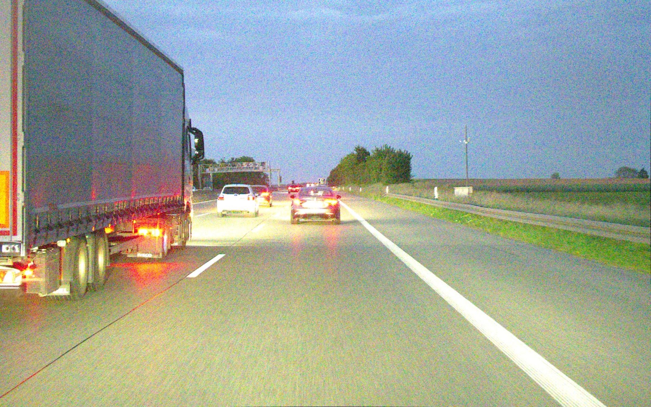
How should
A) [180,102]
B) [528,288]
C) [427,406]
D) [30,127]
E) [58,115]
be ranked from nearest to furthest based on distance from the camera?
[427,406] < [30,127] < [58,115] < [528,288] < [180,102]

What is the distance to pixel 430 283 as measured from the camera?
17.9m

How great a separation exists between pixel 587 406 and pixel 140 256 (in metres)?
14.1

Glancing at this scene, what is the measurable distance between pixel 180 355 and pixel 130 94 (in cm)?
796

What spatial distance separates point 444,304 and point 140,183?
594 centimetres

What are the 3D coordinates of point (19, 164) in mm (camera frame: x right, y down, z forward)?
(-2939, -337, 11228)

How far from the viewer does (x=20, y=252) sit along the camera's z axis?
11395mm

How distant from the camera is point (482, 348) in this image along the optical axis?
10.8 meters

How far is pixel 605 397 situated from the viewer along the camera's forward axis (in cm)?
825

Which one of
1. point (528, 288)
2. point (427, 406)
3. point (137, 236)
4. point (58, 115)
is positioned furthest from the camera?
point (137, 236)

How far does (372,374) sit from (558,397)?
165cm

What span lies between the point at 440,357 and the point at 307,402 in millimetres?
2511

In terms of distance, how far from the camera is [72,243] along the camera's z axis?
14151 mm

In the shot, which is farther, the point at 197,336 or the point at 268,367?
the point at 197,336

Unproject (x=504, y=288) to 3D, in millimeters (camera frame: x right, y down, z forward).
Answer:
(2682, 1307, 17250)

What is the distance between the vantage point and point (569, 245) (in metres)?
27.2

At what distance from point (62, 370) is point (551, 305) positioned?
24.1ft

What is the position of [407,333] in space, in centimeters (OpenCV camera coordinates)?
(86, 136, 1182)

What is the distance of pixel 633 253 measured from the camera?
74.4 feet

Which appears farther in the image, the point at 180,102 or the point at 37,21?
the point at 180,102

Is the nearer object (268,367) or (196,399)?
(196,399)

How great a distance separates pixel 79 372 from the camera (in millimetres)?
9341

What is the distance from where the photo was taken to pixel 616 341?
11375mm
